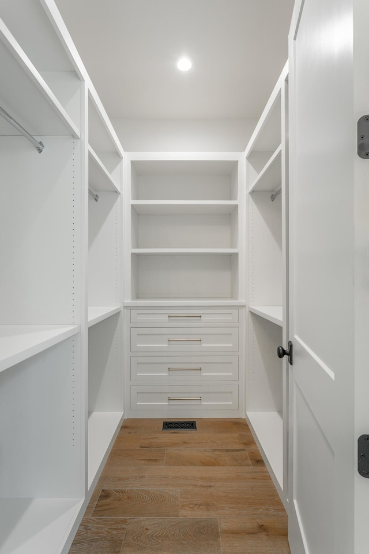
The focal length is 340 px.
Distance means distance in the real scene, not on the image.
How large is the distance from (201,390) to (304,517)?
1.61m

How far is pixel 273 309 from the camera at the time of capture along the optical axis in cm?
243

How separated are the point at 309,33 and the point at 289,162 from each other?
1.60 feet

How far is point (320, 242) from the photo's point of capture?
0.92 m

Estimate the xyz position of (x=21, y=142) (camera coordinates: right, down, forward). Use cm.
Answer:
(-74, -61, 154)

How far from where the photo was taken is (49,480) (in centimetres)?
156

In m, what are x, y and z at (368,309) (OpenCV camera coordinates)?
(0.34, 0.06, 0.63)

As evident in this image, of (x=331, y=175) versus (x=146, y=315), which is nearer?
(x=331, y=175)

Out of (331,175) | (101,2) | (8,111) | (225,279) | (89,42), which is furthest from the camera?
(225,279)

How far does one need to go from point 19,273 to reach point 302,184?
4.09ft

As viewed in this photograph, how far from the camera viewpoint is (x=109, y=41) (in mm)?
2135

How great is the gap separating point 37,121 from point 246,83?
1826 mm

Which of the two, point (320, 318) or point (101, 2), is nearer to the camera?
point (320, 318)

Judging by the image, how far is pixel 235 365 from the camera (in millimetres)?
2709

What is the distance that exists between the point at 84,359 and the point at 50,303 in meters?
0.31

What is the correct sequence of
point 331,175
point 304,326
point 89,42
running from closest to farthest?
point 331,175, point 304,326, point 89,42

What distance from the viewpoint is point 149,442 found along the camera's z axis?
2.30 m

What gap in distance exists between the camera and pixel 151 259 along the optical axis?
3201 millimetres

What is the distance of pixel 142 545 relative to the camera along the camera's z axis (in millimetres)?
1411

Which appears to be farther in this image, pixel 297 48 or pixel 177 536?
pixel 177 536

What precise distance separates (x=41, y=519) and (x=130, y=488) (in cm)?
50

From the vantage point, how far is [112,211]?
264 cm

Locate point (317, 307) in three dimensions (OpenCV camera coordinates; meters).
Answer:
(0.37, 0.09, 0.96)
